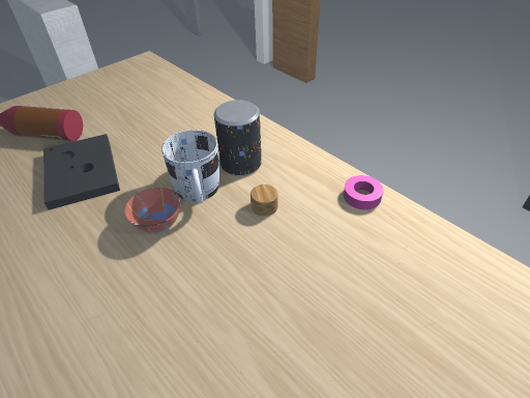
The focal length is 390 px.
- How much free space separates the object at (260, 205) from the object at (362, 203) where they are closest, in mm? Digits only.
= 109
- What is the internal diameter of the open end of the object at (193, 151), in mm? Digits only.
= 82
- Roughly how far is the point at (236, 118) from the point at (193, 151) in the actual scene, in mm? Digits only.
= 104
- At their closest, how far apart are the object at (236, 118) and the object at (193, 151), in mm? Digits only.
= 13
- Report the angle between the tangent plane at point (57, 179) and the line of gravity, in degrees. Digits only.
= 90
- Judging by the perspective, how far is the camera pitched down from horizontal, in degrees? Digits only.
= 44
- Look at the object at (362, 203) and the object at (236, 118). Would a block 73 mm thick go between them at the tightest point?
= Yes
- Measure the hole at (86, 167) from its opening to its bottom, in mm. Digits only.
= 14
